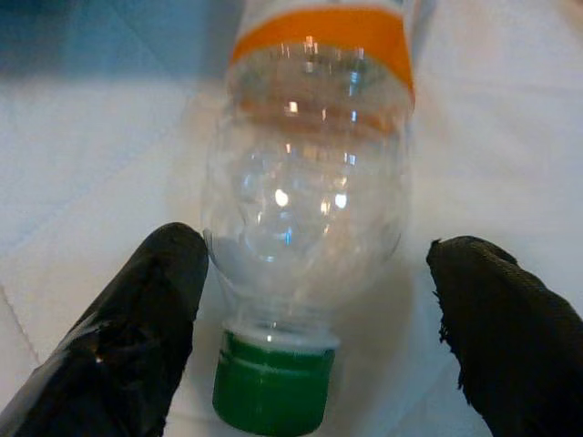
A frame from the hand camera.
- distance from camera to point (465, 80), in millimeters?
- Approx. 136 millimeters
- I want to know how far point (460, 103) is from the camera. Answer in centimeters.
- Approx. 13.3 centimeters
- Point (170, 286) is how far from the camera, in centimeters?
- Approx. 7.3 centimeters
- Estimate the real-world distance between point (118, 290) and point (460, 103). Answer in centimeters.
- Approx. 12.6 centimeters
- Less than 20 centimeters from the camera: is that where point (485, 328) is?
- Yes
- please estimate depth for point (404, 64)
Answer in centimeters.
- Approx. 9.8 centimeters
